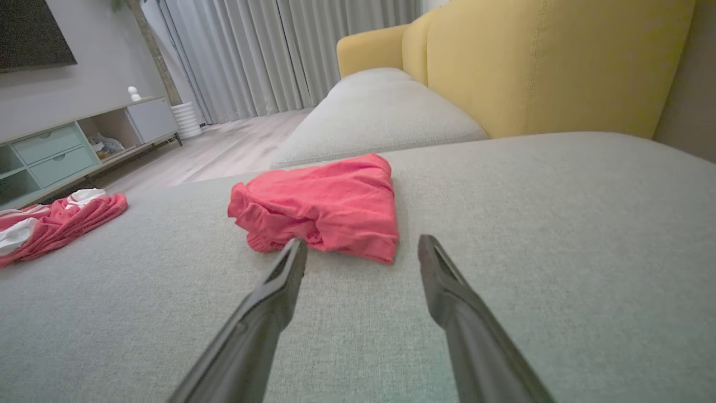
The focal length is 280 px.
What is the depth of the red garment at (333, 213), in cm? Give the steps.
Physical span ≈ 13.8 cm
Endpoints: (237, 224), (393, 207)
Span in the image = √((393 - 237)² + (224 - 207)²) = 157 px
Depth = focal length × physical span / span in the image = 280 × 13.8 / 157 = 24.6 cm
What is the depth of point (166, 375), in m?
0.187
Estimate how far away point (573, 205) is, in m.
0.256
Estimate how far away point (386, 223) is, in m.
0.233
